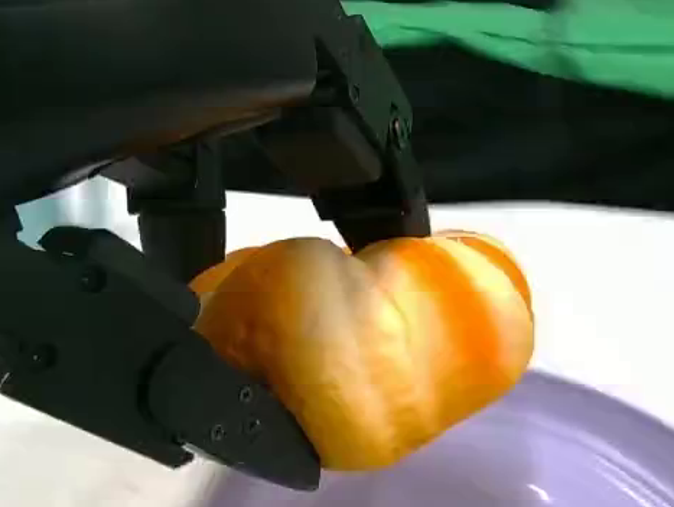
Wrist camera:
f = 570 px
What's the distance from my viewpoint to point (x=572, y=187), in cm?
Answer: 62.4 centimeters
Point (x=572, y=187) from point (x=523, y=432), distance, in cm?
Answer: 43.8 centimeters
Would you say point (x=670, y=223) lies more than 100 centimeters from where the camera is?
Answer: No
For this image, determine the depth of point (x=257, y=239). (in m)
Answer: 0.389 meters
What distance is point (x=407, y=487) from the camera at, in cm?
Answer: 22.3 centimeters
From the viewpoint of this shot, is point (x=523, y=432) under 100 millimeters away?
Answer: No
